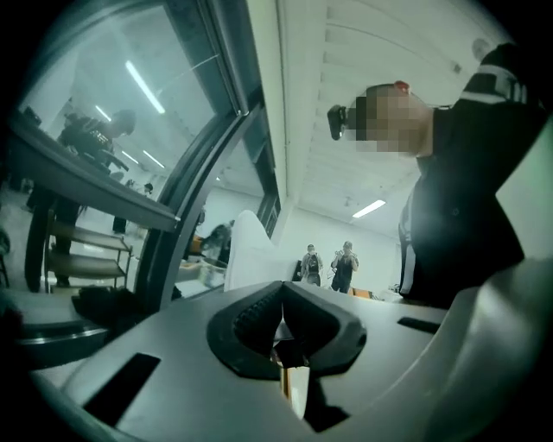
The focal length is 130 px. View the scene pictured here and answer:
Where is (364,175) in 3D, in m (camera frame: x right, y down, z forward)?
(1.624, -0.847, 2.171)

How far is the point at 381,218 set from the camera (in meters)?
3.282

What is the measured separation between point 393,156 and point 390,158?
65mm

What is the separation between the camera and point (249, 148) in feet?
4.654

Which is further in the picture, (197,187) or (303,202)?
(303,202)

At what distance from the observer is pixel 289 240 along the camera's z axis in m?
4.033

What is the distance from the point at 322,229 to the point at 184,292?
12.916 feet

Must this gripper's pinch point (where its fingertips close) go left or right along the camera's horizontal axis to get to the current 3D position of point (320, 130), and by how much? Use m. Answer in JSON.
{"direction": "right", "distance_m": 0.604}

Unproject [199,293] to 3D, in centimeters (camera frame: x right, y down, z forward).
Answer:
(-78.0, 72.5, 105.2)

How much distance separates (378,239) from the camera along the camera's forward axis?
13.027ft

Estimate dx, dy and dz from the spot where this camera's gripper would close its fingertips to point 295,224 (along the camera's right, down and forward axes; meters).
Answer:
(0.533, 0.086, 4.092)

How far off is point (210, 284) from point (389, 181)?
336.1 cm

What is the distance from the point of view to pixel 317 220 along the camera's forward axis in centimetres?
422.8

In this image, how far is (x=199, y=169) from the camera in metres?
0.573

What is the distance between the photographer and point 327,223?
419.4 cm

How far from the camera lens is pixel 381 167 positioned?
180.3 cm

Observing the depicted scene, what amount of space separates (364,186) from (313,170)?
1152mm

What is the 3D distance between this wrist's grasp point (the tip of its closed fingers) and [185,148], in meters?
0.839

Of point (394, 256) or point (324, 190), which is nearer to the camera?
point (324, 190)

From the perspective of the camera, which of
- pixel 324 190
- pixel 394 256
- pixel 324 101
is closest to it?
pixel 324 101

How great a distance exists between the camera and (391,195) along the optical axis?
2272 mm

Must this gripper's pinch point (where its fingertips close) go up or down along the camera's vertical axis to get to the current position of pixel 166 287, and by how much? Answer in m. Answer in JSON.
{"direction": "down", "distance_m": 0.286}

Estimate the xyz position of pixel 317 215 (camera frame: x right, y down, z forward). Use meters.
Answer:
(1.288, -0.148, 4.287)

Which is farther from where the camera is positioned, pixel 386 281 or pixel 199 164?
pixel 386 281

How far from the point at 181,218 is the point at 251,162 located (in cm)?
130.7

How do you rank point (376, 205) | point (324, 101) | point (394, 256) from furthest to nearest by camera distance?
point (394, 256)
point (376, 205)
point (324, 101)

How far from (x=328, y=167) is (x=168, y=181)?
2529mm
